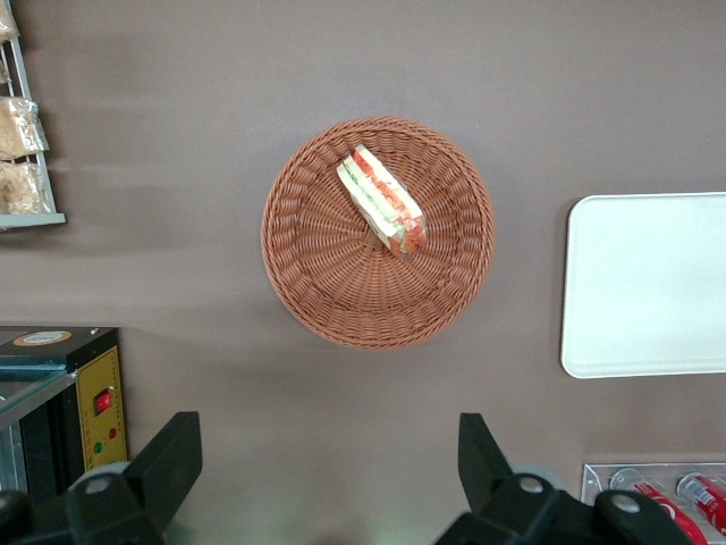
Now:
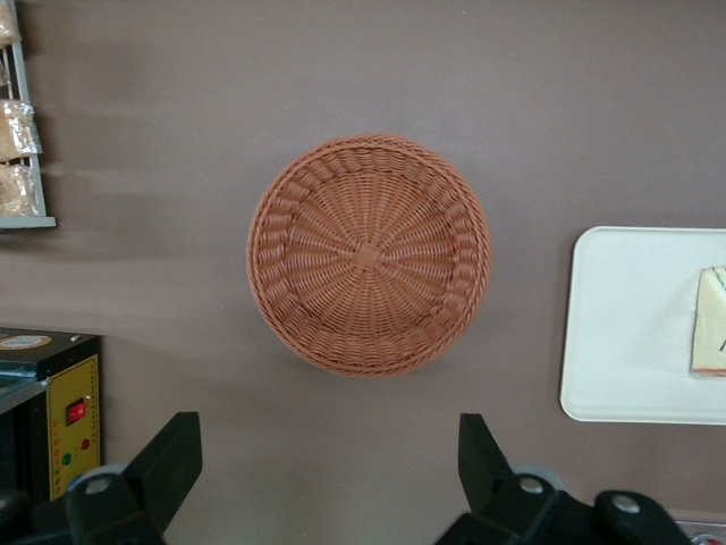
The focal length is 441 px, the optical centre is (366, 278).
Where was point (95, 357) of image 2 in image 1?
[115, 348]
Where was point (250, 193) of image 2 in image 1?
[258, 180]
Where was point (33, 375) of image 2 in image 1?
[63, 367]
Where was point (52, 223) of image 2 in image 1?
[62, 219]
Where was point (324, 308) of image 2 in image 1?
[337, 287]
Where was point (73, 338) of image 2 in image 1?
[92, 332]
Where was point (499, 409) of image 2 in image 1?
[506, 373]
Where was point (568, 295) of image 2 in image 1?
[566, 262]
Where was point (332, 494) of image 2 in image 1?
[352, 464]
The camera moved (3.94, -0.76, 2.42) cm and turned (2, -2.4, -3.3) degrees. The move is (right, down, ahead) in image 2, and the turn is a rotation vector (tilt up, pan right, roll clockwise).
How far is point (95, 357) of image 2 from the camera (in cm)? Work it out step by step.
Match in image 1: (115, 348)
Lens distortion: small
With the camera's turn undone = (115, 348) rotated by (-2, 2.4, 3.3) degrees = (134, 348)
Shift in x = 134 - 95 = 39 px
Pixels from centre = 134 - 366 = -232 px
Depth = (focal length · move right - pixels from centre · move ahead) / shift = (441 · 3.94 - (-232) · 2.42) / 39 = (1737.54 - (-561.44)) / 39 = 2298.98 / 39 = 58.9 cm
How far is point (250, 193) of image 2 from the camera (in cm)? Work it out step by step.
Match in image 1: (258, 180)
Lens distortion: small
With the camera's turn undone = (258, 180) rotated by (-2, 2.4, 3.3) degrees = (283, 191)
Shift in x = 283 - 250 = 33 px
Pixels from centre = 283 - 366 = -83 px
Depth = (focal length · move right - pixels from centre · move ahead) / shift = (441 · 3.94 - (-83) · 2.42) / 33 = (1737.54 - (-200.86)) / 33 = 1938.4 / 33 = 58.7 cm
